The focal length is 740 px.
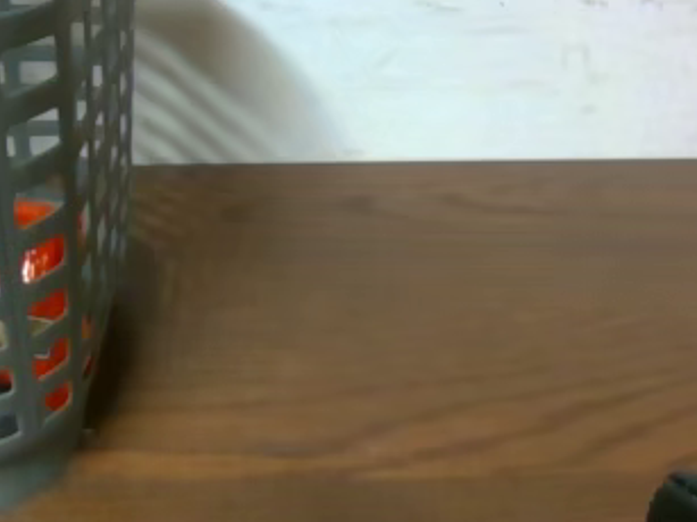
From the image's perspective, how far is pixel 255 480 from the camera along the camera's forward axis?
0.32 metres

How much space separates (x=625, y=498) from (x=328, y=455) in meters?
0.13

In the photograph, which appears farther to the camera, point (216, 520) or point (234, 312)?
point (234, 312)

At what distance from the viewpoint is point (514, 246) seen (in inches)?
20.41

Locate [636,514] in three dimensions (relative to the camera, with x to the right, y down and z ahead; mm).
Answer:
(119, 106, 322)

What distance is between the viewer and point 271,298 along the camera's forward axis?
444 mm

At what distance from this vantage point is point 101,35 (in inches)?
10.64

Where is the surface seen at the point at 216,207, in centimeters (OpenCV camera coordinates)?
(-10.0, -4.0, 54.8)

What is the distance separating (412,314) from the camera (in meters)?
0.44

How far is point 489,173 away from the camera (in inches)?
24.65

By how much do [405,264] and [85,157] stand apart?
266 millimetres

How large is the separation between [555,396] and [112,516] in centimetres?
22.3

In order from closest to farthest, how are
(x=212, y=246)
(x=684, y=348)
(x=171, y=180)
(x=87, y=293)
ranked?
(x=87, y=293)
(x=684, y=348)
(x=212, y=246)
(x=171, y=180)

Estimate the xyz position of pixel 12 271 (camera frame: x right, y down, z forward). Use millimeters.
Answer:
(-109, 3, 228)

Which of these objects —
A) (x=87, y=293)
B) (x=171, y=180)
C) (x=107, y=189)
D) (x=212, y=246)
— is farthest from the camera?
(x=171, y=180)

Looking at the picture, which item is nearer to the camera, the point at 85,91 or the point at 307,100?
the point at 85,91

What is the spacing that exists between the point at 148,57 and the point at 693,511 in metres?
0.55

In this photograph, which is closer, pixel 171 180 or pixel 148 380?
pixel 148 380

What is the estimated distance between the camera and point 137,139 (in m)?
0.60

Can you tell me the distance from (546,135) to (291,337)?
1.112ft

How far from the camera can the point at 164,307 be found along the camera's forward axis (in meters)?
0.43

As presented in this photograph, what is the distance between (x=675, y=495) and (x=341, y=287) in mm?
374

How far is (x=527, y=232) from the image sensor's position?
536 millimetres
